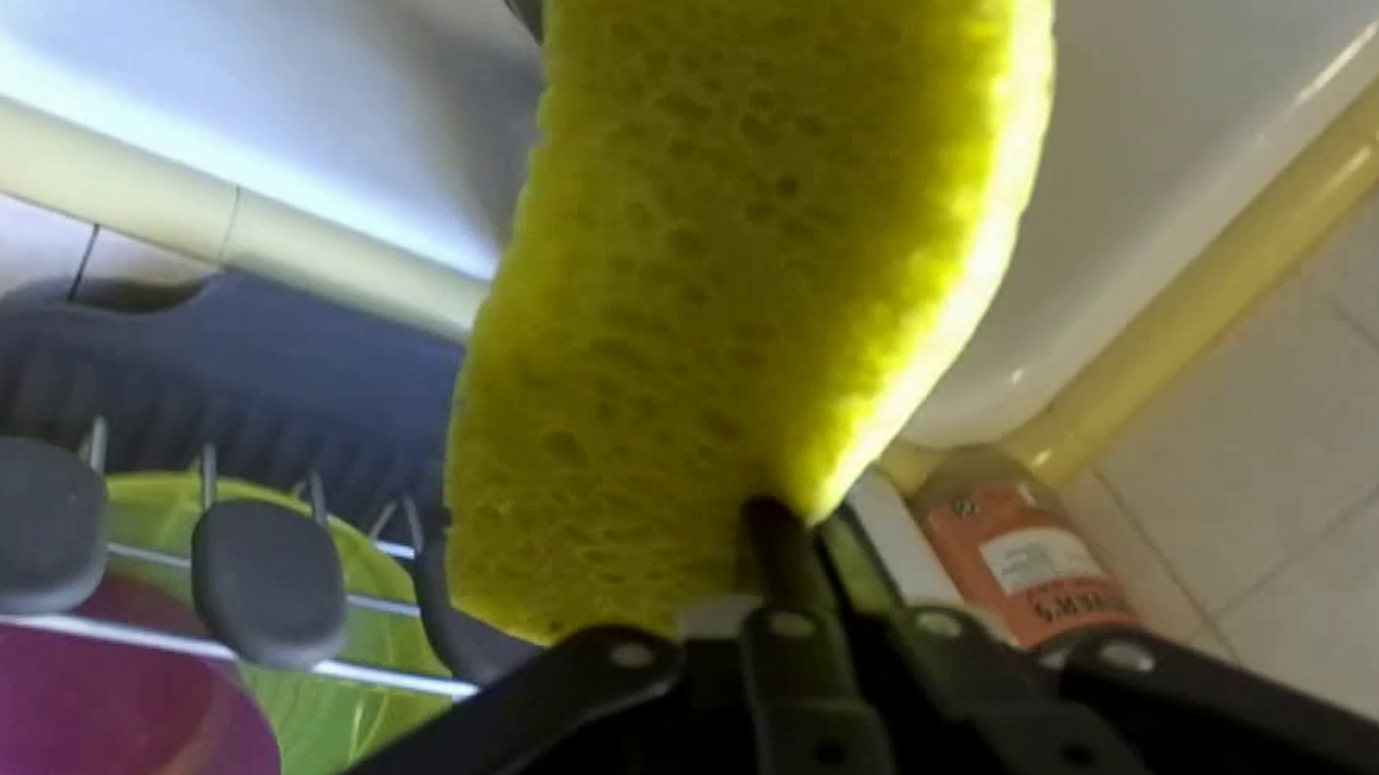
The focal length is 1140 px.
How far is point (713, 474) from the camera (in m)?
0.159
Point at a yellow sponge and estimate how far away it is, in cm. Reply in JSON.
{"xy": [796, 117], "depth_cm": 13.8}
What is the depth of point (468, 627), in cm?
30.2
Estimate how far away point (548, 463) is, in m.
0.166
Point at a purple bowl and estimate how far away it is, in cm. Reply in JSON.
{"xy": [53, 760], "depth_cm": 36.7}
